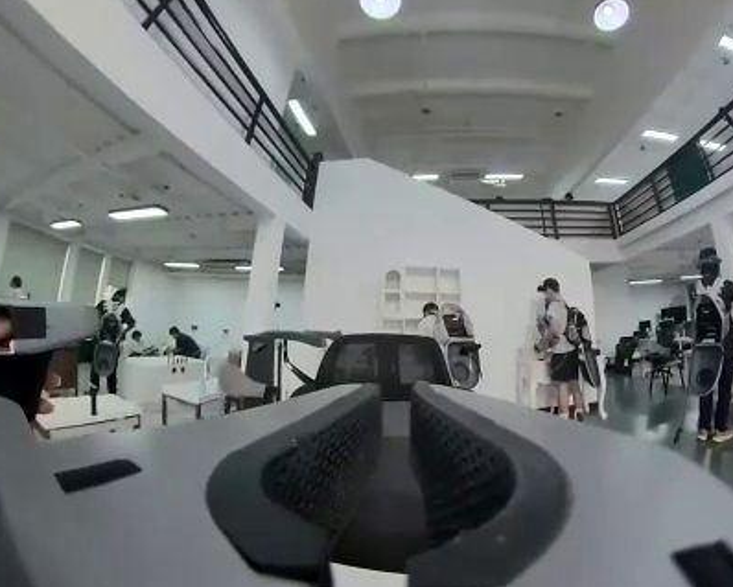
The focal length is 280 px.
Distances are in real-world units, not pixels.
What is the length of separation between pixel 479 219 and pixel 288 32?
3.99 metres

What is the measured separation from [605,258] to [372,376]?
6.13 metres

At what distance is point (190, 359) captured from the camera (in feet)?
16.02

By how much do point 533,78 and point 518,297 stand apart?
4761 mm

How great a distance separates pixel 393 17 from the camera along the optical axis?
3.40 meters

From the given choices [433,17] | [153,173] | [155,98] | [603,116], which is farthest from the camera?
[603,116]

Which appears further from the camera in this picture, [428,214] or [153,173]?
[428,214]

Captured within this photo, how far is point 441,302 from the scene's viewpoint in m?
3.41

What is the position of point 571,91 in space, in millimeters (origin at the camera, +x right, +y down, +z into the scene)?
(4425, -4273, 4070)

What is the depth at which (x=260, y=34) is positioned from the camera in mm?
2671

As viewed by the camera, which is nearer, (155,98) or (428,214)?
(155,98)

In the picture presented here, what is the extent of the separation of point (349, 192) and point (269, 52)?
2391mm

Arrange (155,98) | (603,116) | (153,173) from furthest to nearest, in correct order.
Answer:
1. (603,116)
2. (153,173)
3. (155,98)

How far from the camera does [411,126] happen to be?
5.99 metres

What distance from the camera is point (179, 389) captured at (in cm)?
229.0

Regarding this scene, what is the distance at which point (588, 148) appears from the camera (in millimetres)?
5361

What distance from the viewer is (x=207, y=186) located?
3034 mm

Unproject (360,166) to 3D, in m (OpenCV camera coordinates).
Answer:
(-0.127, -1.968, 4.045)

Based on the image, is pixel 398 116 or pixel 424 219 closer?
pixel 424 219

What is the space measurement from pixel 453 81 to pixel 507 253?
404.9 centimetres

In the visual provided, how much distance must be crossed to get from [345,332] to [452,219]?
209.2 cm

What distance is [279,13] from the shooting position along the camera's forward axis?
2.66m

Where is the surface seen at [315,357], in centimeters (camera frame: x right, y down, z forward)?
(-45.5, 58.2, 252.4)
